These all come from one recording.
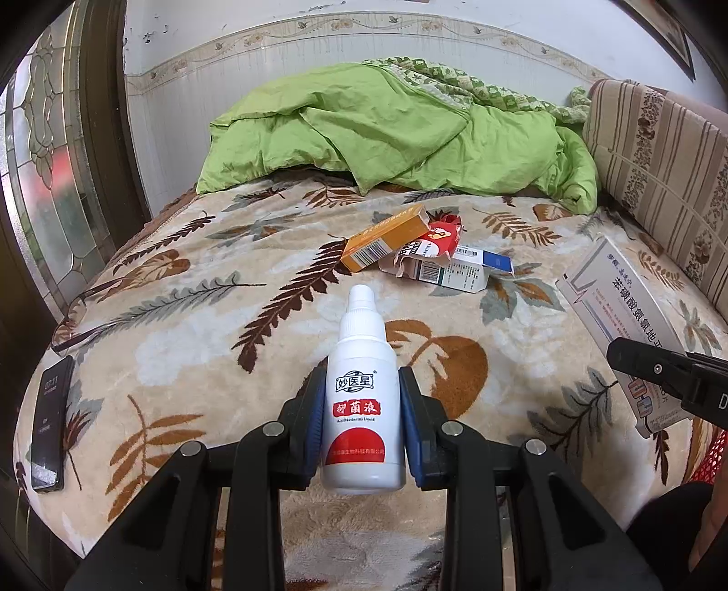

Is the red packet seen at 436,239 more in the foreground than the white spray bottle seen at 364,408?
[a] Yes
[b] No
[b] No

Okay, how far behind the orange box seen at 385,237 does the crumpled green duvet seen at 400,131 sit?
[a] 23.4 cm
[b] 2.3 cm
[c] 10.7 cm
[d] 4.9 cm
[a] 23.4 cm

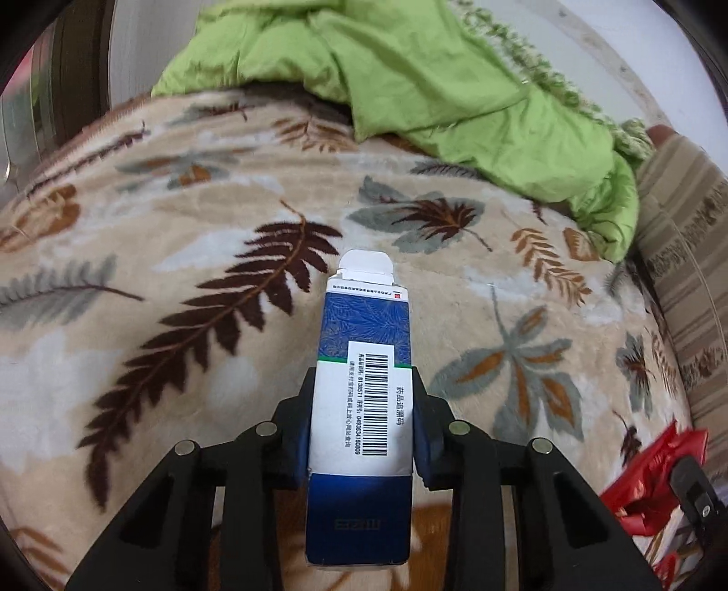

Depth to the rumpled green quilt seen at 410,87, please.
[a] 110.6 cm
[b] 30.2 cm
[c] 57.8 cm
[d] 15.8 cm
[b] 30.2 cm

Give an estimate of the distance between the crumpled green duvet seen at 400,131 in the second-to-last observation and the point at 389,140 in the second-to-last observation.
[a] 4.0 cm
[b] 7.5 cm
[a] 4.0 cm

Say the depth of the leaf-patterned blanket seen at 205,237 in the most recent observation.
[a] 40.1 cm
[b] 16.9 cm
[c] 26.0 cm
[b] 16.9 cm

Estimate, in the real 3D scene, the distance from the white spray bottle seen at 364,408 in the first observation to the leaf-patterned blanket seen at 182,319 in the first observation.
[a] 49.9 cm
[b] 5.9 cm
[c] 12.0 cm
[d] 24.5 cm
[d] 24.5 cm

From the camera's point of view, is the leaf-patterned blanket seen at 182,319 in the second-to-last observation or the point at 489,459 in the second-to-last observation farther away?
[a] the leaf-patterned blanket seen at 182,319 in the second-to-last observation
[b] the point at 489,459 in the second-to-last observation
[a] the leaf-patterned blanket seen at 182,319 in the second-to-last observation

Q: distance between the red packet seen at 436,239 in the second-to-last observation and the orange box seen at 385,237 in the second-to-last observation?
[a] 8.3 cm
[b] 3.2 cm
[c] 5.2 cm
[c] 5.2 cm

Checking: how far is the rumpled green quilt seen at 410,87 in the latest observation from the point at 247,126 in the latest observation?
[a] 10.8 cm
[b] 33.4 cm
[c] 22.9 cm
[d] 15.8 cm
[c] 22.9 cm

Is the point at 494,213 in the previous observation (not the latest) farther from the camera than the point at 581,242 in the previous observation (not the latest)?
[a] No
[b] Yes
[b] Yes

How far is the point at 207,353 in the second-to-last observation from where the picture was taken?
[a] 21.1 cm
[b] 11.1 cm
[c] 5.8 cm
[a] 21.1 cm

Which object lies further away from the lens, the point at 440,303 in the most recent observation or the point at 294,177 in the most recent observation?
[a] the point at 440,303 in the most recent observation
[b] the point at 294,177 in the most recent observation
[b] the point at 294,177 in the most recent observation

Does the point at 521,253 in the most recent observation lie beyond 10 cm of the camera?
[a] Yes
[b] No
[a] Yes

